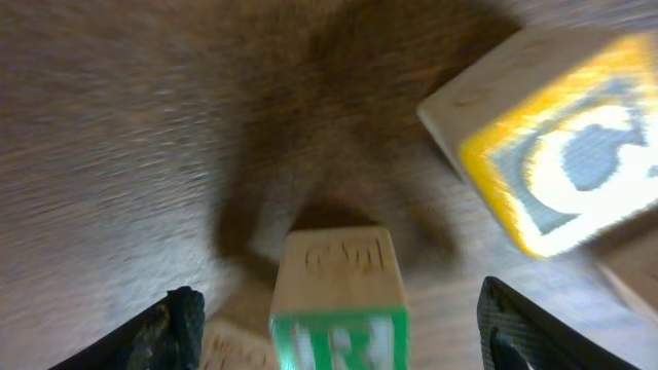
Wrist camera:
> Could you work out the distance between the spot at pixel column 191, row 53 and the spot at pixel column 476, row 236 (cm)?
Close to 9 centimetres.
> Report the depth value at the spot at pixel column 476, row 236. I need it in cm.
Estimated at 10 centimetres.
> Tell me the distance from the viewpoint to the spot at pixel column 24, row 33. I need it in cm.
About 8 centimetres from the camera.
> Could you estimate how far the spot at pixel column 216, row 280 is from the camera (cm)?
11 centimetres, roughly.
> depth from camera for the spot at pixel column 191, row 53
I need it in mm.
The spot at pixel column 191, row 53 sits about 79 millimetres away.
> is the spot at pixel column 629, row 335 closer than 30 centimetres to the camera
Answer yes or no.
Yes
